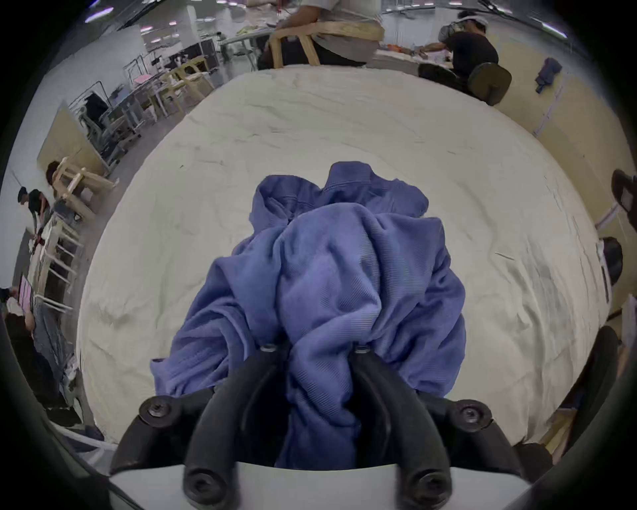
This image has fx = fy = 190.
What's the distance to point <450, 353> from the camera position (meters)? Point <450, 353> sits about 0.092 m away.
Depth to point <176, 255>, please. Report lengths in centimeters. Approximately 16.6 cm.
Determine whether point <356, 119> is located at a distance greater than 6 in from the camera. Yes
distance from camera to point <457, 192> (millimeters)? Roughly 200 mm.
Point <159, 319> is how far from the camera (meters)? About 0.137 m.
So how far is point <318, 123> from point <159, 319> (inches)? Around 13.6 in, point to point.
